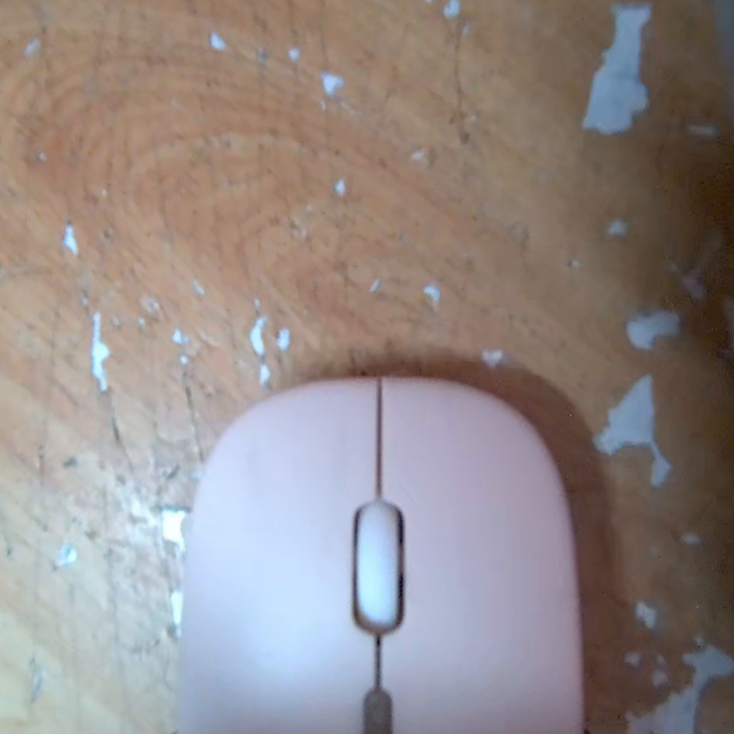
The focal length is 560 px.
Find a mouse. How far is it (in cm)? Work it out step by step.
Location: (362, 676)
Opposite edges: (179, 660), (581, 660)
Size in the image = 581 − 179 = 402 px
Actual size ≈ 5.4 cm
Distance = focal length × actual size ÷ size in the image = 560 × 5.4 ÷ 402 = 7.5 cm
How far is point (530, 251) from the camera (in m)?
0.095
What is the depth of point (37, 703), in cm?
10.3
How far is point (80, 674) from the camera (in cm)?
10.2
